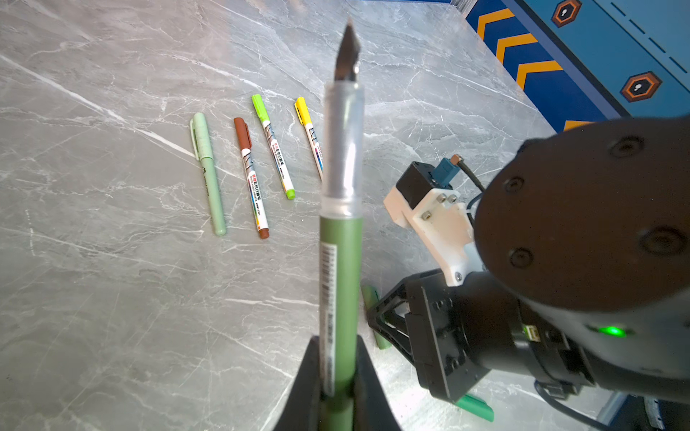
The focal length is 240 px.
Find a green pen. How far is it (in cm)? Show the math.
Position in the image: (197, 123)
Opposite edges: (195, 113), (220, 235)
Size in the image = √((220 - 195)² + (235 - 113)²) = 125 px
Actual size ≈ 13.6 cm
Distance = focal length · actual size / size in the image = 240 · 13.6 / 125 = 26.1 cm
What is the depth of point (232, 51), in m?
0.34
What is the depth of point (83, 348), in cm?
17.8
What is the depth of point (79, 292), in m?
0.19
